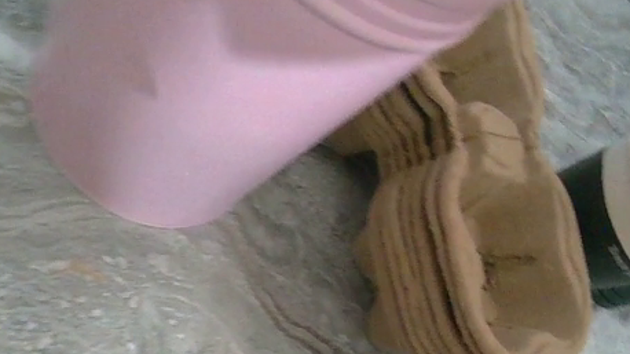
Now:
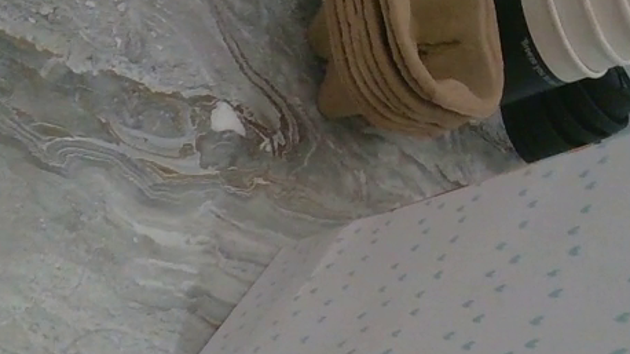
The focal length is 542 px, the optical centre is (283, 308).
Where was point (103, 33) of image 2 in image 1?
[114, 345]
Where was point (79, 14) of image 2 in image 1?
[83, 331]
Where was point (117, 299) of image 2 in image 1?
out of view
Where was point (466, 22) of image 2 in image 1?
[541, 236]
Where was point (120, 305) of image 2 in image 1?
out of view
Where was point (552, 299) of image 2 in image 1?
out of view
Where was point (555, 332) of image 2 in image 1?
out of view
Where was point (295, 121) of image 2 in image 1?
out of view
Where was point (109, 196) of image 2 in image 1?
out of view
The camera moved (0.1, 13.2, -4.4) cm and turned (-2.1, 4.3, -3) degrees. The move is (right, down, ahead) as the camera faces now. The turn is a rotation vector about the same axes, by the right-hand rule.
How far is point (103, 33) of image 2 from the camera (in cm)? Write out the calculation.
In image 1: (114, 345)
Lens distortion: small
Without the rotation = (114, 345) rotated by (2.1, -4.3, 3) degrees = (67, 316)
Shift in y = 316 - 33 = 283 px
Pixels from centre = 316 - 308 = 8 px
Depth = (focal length * move down - pixels from centre * move ahead) / shift = (542 * 13.2 - 8 * (-4.4)) / 283 = (7154.4 - (-35.2)) / 283 = 7189.6 / 283 = 25.4 cm
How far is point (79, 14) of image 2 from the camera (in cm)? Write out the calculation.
In image 1: (83, 331)
Lens distortion: small
Without the rotation = (83, 331) rotated by (2.1, -4.3, 3) degrees = (35, 300)
Shift in y = 300 - 14 = 286 px
Pixels from centre = 300 - 308 = -8 px
Depth = (focal length * move down - pixels from centre * move ahead) / shift = (542 * 13.2 - (-8) * (-4.4)) / 286 = (7154.4 - 35.2) / 286 = 7119.2 / 286 = 24.9 cm
